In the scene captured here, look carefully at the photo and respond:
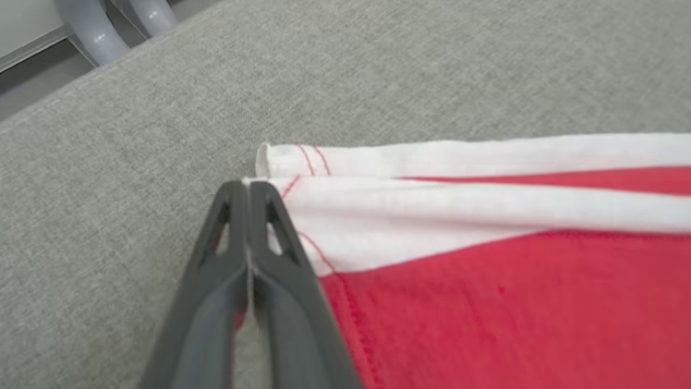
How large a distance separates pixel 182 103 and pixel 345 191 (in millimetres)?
63

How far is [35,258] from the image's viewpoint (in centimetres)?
11.7

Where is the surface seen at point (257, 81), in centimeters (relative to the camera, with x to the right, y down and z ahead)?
(-3.0, -3.9, 15.4)

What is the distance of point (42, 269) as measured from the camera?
0.381 ft

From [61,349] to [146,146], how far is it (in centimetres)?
6.2

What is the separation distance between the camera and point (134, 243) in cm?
12.4

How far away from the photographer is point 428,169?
0.512 feet

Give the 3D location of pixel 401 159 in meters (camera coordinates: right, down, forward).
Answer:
(0.018, -0.011, 0.154)

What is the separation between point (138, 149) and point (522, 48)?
0.500 feet

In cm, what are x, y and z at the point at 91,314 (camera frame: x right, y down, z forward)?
(-6.7, 3.3, 11.5)

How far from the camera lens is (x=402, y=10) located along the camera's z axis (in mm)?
179

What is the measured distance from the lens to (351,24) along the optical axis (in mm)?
171

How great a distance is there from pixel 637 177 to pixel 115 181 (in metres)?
0.178

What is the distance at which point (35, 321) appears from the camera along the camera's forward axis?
0.111 meters

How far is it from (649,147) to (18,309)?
217mm

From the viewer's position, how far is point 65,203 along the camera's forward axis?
12.6cm

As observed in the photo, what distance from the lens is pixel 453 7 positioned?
0.186 m
